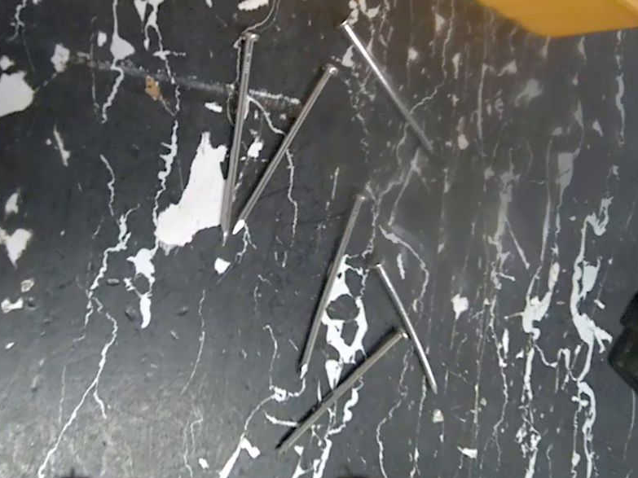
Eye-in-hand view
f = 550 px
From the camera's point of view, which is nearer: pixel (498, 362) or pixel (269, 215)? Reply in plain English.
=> Pixel (269, 215), it seems.
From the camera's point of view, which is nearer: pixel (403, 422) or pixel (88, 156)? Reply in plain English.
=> Pixel (88, 156), it seems.
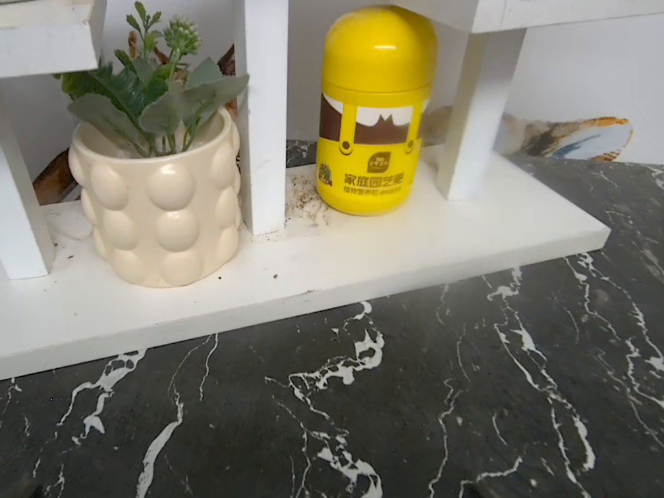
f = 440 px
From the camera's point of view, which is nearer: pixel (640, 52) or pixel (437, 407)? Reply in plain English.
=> Pixel (437, 407), it seems.
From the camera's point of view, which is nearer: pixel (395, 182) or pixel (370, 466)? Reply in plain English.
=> Pixel (370, 466), it seems.
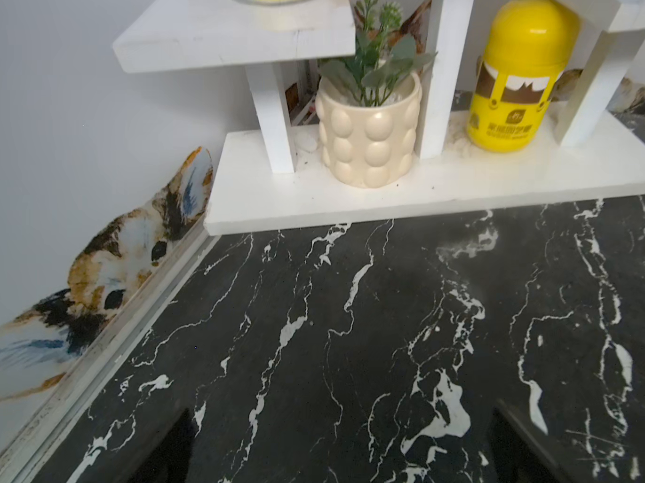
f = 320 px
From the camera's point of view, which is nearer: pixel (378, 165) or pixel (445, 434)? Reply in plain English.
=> Pixel (445, 434), it seems.
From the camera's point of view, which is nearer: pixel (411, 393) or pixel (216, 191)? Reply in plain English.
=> Pixel (411, 393), it seems.
